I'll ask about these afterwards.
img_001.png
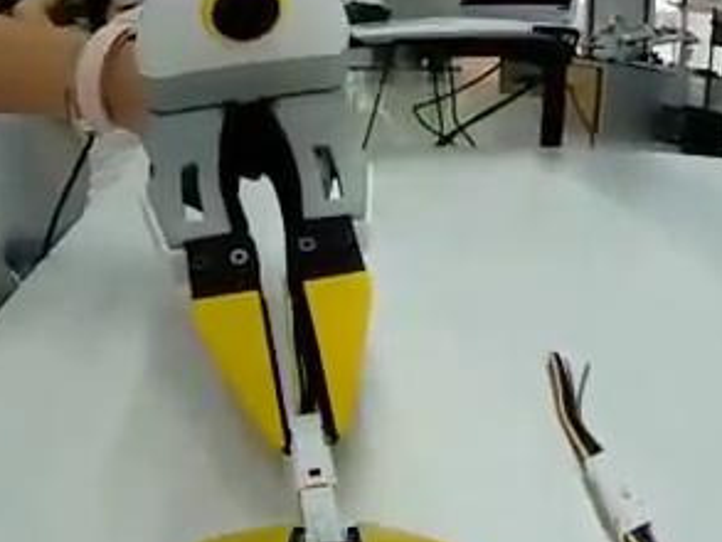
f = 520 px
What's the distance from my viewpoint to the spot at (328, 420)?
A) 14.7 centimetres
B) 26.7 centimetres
A
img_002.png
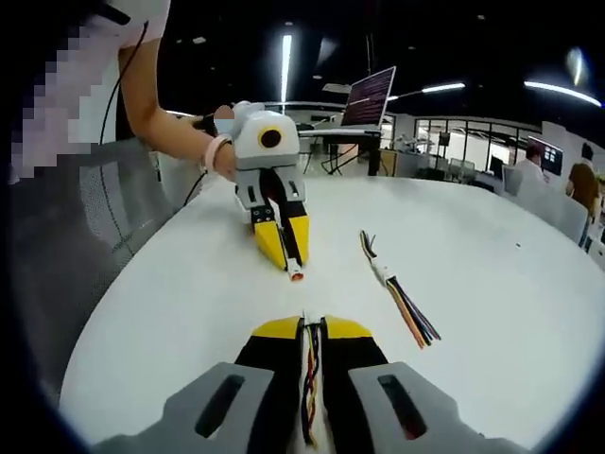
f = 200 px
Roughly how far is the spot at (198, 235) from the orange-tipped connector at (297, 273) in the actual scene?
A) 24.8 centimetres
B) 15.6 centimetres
B
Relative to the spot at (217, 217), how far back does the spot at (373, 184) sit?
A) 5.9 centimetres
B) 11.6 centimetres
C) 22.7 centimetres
C
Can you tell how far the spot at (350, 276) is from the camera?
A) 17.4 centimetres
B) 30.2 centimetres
A
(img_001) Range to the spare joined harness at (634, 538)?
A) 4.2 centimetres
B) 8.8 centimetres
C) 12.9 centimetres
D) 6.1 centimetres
C
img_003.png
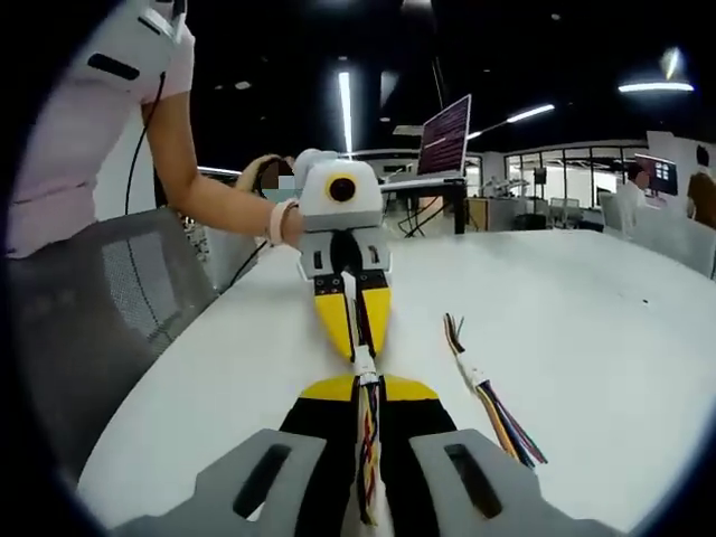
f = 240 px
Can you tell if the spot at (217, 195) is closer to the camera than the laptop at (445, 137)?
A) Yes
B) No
A
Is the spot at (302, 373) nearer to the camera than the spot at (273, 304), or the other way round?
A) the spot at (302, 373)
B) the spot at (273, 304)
A
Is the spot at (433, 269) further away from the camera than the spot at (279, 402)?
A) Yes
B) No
A
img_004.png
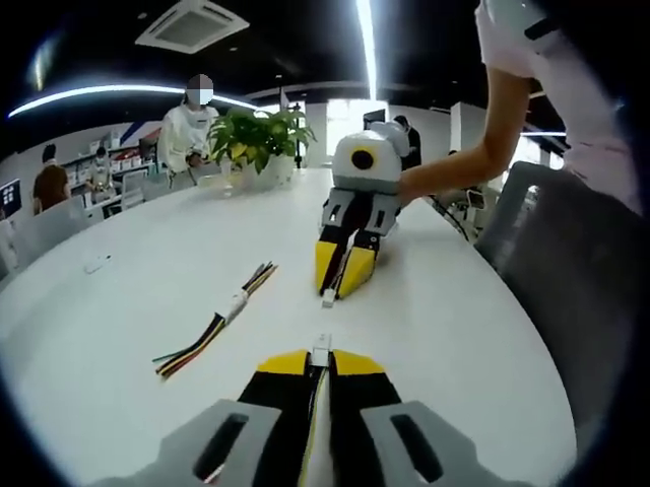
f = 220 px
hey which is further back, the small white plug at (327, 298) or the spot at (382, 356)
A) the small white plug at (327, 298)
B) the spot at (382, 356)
A
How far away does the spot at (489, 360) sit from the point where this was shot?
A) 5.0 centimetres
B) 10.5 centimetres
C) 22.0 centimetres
B
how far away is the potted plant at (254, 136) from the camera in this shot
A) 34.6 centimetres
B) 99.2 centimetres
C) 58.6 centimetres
C
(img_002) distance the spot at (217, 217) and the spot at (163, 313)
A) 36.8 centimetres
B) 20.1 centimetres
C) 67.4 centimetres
B
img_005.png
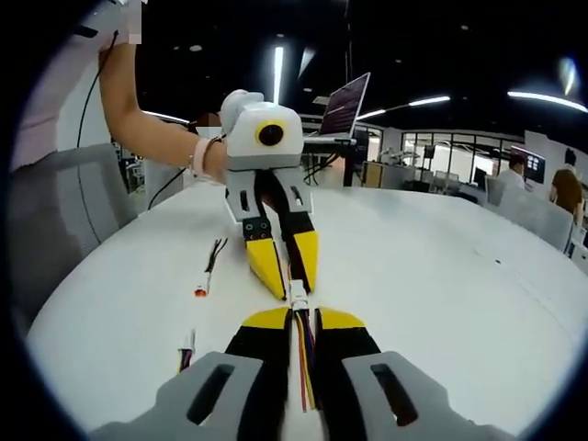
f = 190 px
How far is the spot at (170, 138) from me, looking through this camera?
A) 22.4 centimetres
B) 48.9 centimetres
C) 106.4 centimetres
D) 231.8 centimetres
A
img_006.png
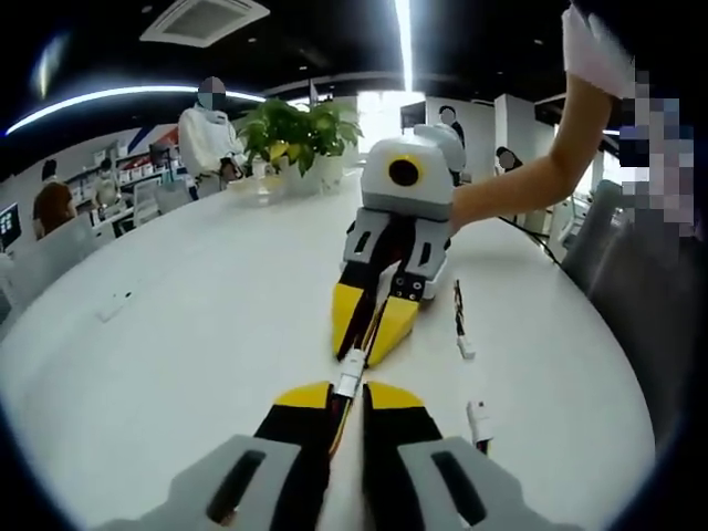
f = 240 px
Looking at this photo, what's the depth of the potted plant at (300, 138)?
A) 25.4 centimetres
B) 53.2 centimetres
B
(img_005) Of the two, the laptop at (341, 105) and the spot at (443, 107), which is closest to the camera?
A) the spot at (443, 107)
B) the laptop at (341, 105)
B
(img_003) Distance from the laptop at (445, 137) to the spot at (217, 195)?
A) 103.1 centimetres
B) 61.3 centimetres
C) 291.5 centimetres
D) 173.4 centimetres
B
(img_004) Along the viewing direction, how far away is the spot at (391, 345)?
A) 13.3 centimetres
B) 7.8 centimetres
A
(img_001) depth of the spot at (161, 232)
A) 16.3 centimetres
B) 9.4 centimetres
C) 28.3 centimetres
A
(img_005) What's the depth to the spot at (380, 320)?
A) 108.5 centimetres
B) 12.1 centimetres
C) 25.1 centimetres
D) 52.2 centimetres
B
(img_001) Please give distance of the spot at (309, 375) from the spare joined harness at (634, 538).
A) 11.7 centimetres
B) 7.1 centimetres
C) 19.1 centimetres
A
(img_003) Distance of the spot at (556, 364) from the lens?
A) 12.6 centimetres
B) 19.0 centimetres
A
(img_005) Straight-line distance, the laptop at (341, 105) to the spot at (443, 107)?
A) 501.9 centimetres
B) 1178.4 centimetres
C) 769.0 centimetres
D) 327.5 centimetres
A
